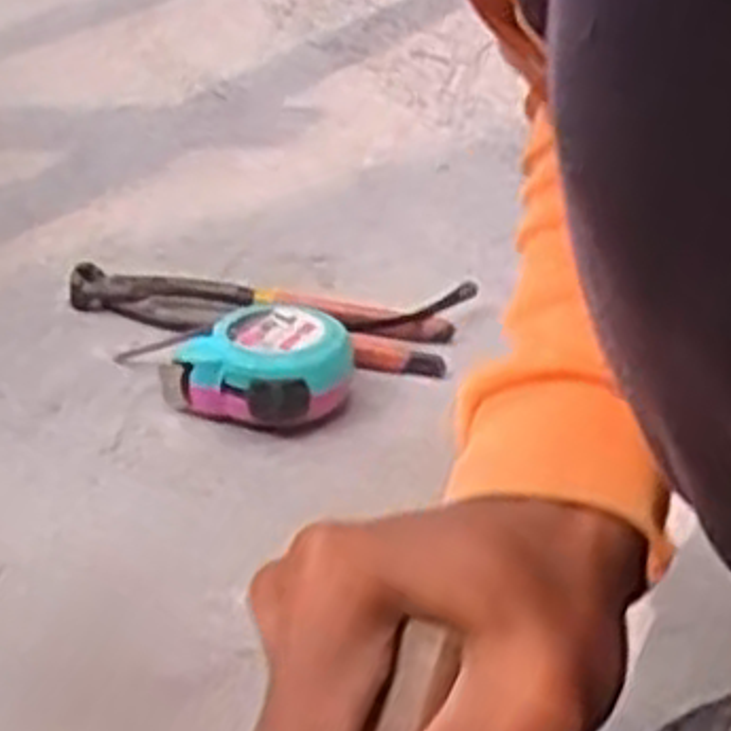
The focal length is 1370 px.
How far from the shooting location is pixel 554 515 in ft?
1.156

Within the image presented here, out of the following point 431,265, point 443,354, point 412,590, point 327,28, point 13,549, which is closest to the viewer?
point 412,590

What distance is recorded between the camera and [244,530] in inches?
24.57

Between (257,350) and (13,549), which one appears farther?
(257,350)

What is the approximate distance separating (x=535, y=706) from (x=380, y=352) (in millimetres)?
444

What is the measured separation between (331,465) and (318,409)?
0.109 feet

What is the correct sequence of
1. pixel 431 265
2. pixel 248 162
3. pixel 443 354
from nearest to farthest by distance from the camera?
1. pixel 443 354
2. pixel 431 265
3. pixel 248 162

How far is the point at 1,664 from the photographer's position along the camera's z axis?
0.542m

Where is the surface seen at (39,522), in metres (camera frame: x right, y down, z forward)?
(-0.149, 0.072, 0.619)

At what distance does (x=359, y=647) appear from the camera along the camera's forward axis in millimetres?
304

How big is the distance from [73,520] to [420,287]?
11.61 inches

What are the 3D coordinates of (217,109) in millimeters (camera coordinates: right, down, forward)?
(-113, -195, 1040)

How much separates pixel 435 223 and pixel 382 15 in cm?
40.8

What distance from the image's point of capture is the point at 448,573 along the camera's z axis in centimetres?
31.4

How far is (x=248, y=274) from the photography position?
0.822 meters

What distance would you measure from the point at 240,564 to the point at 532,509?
0.278m

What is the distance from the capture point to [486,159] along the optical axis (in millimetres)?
984

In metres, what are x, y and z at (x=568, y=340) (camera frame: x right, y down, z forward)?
(0.057, -0.007, 0.389)

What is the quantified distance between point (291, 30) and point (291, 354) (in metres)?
0.581

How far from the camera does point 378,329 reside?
745 mm

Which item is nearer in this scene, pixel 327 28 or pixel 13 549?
pixel 13 549

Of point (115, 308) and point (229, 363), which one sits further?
point (115, 308)

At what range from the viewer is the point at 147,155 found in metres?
0.973
